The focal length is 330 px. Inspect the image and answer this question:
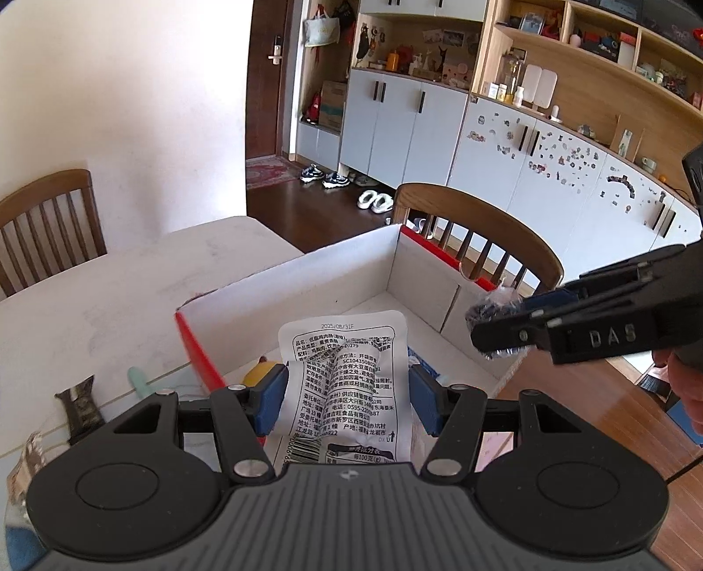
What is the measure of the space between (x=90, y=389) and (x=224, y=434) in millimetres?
306

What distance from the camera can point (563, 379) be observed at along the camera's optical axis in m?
1.256

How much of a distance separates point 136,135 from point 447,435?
116.5 centimetres

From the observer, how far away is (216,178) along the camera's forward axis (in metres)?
1.128

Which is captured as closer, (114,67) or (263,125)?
(114,67)

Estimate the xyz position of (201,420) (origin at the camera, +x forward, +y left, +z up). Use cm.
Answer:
(8.4, 4.3, -3.8)

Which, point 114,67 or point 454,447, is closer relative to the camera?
point 454,447

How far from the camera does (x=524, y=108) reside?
4.617 feet

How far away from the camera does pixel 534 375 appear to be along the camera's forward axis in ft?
4.155

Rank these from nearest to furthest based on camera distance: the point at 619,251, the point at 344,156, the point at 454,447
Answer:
the point at 454,447 → the point at 619,251 → the point at 344,156

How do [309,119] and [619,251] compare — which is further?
[309,119]

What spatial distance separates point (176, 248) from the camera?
1.572 feet

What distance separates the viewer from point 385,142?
2.062m

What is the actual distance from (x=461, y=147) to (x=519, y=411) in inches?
74.71

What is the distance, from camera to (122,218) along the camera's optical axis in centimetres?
93.9

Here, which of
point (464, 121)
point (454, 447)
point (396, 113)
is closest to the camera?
point (454, 447)

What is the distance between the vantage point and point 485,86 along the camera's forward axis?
1.472 meters

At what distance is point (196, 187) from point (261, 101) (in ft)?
6.390

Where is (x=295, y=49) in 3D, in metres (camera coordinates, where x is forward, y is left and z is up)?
(2.220, 0.442, 2.047)

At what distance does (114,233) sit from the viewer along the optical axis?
0.945 m

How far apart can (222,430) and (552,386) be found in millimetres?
1553

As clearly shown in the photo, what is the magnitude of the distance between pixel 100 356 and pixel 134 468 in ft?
1.181

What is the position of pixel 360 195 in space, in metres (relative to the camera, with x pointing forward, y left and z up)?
(2.403, -0.096, 0.709)
